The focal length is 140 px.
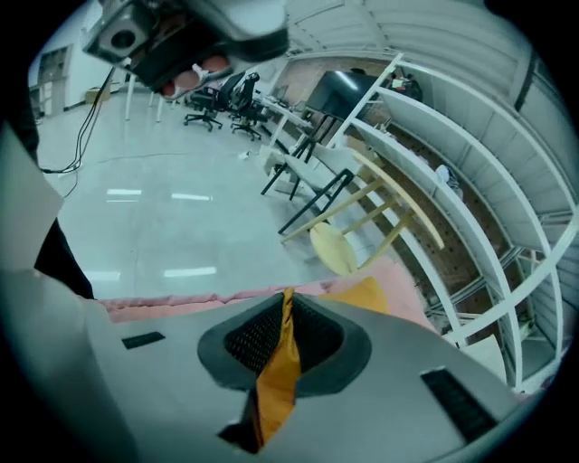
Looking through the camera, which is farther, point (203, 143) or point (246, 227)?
point (203, 143)

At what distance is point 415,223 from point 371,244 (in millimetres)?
562

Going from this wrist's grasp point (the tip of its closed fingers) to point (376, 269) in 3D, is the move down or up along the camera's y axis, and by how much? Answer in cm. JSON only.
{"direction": "down", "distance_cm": 3.3}

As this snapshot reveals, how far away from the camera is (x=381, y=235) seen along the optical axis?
1493 mm

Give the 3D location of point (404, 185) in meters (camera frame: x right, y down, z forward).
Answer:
(1.329, -0.490, 1.253)

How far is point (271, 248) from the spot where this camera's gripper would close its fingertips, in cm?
83.4

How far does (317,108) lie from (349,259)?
217.0 cm

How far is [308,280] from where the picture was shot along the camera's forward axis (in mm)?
893

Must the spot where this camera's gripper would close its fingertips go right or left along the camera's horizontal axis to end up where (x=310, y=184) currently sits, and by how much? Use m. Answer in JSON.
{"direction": "right", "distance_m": 0.146}

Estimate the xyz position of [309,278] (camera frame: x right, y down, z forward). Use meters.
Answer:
(0.148, 0.346, 0.918)

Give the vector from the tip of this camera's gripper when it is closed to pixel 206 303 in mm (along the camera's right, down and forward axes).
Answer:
(-138, 80, 98)

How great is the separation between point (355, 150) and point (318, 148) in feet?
1.058

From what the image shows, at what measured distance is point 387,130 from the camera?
130.5 cm

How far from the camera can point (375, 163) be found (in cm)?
110.0

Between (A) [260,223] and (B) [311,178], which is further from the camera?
(A) [260,223]

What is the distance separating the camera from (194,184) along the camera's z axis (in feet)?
3.021

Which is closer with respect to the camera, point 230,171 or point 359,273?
point 359,273

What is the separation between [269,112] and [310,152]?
12.489 feet

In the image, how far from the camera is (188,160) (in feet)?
3.485

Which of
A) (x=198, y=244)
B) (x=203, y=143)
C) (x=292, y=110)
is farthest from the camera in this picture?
(x=292, y=110)

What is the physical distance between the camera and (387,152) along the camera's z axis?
1.105 meters

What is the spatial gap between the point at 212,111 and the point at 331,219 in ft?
8.149

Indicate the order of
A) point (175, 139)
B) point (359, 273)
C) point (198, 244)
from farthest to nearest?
1. point (175, 139)
2. point (198, 244)
3. point (359, 273)

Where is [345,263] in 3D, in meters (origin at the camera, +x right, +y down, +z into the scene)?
(0.326, 0.203, 0.746)

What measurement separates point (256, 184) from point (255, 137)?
6.313ft

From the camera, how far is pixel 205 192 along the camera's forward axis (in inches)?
36.96

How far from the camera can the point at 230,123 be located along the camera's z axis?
252.9cm
